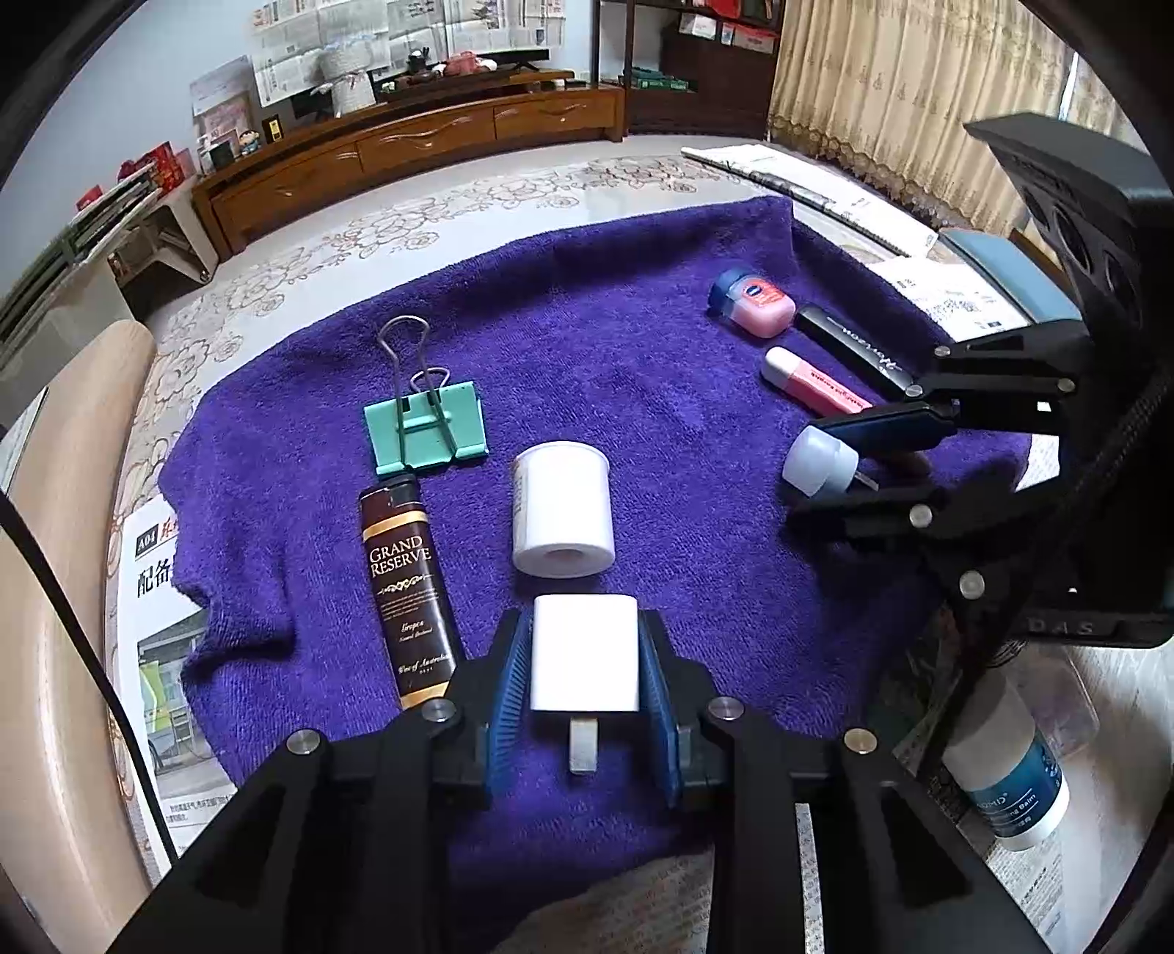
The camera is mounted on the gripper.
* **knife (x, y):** knife not found
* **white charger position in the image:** x=585, y=660
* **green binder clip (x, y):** x=425, y=428
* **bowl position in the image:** not in frame
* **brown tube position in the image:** x=407, y=588
